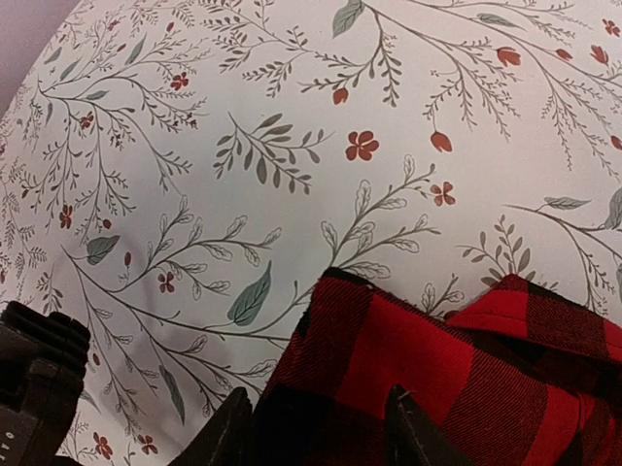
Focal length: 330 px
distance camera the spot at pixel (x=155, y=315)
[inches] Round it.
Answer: Around 6 in
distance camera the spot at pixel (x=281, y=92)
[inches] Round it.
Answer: Around 7 in
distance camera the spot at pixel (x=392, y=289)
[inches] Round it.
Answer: Around 6 in
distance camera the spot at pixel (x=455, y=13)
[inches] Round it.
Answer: Around 6 in
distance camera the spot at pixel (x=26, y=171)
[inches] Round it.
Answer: Around 9 in
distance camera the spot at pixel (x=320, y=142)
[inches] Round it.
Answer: Around 6 in
